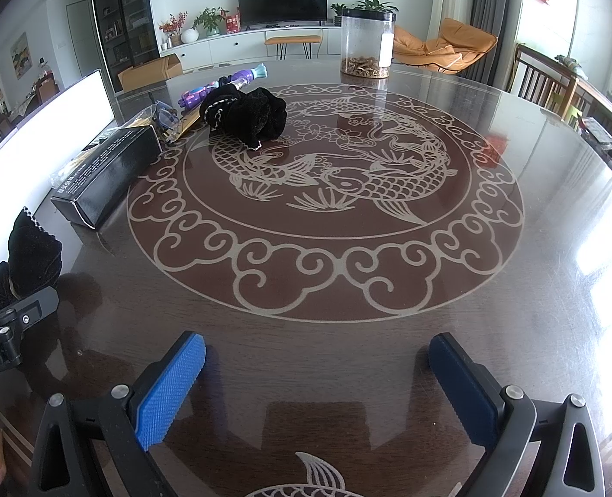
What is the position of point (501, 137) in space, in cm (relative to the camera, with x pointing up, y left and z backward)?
(15.1, -25.7, -26.1)

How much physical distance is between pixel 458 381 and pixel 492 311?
70mm

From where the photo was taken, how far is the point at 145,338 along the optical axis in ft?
0.40

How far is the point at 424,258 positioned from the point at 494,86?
287.5 cm

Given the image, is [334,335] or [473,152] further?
[473,152]

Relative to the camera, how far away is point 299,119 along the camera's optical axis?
10.27 inches

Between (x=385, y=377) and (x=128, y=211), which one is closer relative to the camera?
(x=385, y=377)

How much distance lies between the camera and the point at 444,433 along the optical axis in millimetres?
88

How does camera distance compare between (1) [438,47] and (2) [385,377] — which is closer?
(2) [385,377]

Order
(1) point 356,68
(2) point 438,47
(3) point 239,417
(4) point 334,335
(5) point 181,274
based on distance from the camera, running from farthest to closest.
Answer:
(2) point 438,47 → (1) point 356,68 → (5) point 181,274 → (4) point 334,335 → (3) point 239,417

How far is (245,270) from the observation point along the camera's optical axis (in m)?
0.15

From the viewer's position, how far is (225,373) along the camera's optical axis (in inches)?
4.41

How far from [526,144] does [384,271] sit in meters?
0.34

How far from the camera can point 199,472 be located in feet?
0.27

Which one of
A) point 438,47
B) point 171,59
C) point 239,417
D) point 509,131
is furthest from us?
point 171,59

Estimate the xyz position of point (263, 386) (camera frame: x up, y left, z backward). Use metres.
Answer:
(-0.062, 0.020, -0.108)

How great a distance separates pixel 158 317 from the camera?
12.9cm

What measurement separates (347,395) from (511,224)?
0.588 feet

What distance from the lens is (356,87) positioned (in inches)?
13.12

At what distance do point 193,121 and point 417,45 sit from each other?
7.641 ft

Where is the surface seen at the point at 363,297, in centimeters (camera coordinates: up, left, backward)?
(-2.6, -3.0, -13.5)

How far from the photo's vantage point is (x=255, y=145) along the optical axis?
21.9 cm

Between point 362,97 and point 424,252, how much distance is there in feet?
0.84
